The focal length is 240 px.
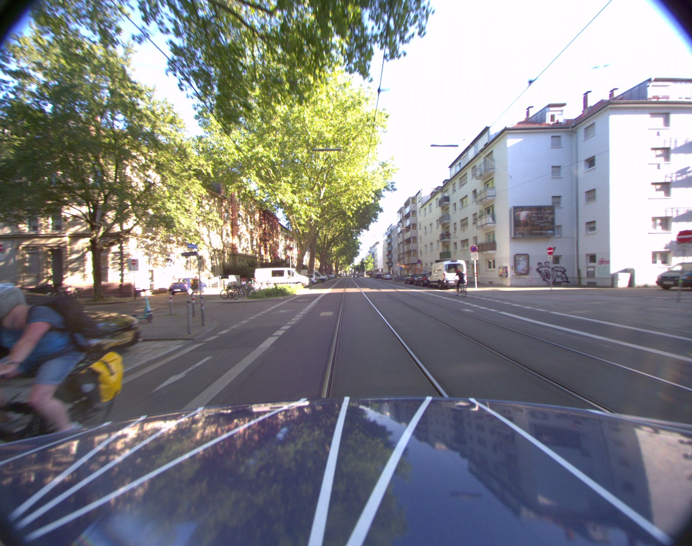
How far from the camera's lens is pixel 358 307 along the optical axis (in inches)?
458

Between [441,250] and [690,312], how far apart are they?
98.0 feet

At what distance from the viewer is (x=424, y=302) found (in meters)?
13.2

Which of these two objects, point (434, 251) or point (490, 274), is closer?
point (490, 274)

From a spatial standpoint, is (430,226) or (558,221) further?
(430,226)

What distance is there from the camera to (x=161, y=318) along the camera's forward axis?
10.6 m

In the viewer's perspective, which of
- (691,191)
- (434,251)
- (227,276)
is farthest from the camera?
(434,251)

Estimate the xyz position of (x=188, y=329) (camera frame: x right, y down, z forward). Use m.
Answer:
(-5.42, 1.82, 8.29)

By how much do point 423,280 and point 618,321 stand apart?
1919 cm

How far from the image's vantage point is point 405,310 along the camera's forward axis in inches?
411

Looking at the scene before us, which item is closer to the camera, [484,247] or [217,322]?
[217,322]

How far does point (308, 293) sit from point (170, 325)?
12.7m

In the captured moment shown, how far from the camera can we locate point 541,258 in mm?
22155

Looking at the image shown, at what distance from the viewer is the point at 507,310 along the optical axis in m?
10.3

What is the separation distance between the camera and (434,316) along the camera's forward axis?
8.91 meters

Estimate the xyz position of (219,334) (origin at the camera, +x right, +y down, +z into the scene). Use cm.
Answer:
(-406, 186, 773)

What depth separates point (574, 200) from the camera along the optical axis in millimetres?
22019

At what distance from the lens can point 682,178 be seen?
19069mm

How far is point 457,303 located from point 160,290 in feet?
81.2

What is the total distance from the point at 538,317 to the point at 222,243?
3503 centimetres

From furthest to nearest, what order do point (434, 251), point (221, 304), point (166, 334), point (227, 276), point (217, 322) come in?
1. point (434, 251)
2. point (227, 276)
3. point (221, 304)
4. point (217, 322)
5. point (166, 334)

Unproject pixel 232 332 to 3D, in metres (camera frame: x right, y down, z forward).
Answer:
(-3.66, 1.83, 7.78)

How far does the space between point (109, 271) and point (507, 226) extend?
34.1m
